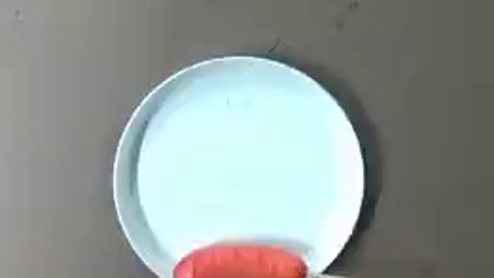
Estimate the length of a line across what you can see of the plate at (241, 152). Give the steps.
Real size ≈ 18.5 cm
Edge pixels: (112, 180), (364, 180)
Apparent size = 364 − 112 = 252 px
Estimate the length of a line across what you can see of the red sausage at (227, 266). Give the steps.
Real size ≈ 9.4 cm
Edge pixels: (174, 269), (302, 262)
Apparent size = √((302 − 174)² + (269 − 262)²) = 128 px
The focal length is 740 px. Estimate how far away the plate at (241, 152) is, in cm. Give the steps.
Depth = focal length × real size ÷ apparent size = 740 × 18.5 ÷ 252 = 54.3 cm
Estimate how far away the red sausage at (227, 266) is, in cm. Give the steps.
Depth = focal length × real size ÷ apparent size = 740 × 9.4 ÷ 128 = 54.3 cm
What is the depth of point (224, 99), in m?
0.543
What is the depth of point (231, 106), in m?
0.543
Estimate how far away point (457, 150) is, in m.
0.542
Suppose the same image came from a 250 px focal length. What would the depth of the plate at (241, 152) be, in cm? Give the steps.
Depth = focal length × real size ÷ apparent size = 250 × 18.5 ÷ 252 = 18.4 cm
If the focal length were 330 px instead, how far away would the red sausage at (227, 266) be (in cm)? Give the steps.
Depth = focal length × real size ÷ apparent size = 330 × 9.4 ÷ 128 = 24.2 cm
